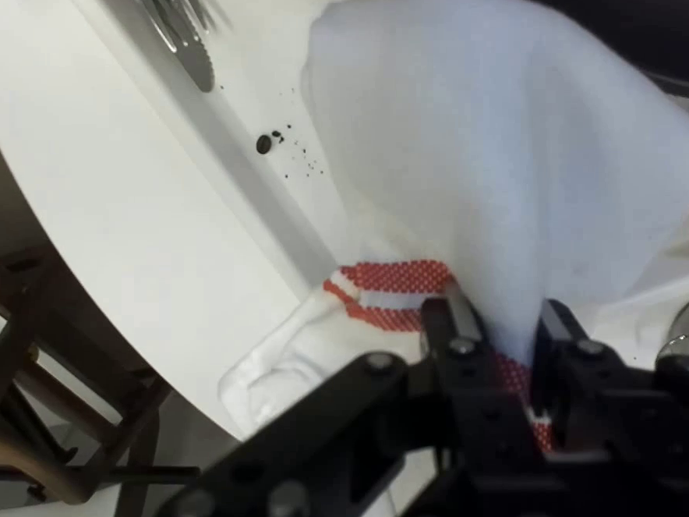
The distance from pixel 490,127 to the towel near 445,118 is 1.1cm.
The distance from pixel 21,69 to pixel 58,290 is 53.8cm.
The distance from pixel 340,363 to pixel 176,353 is 28.6cm.
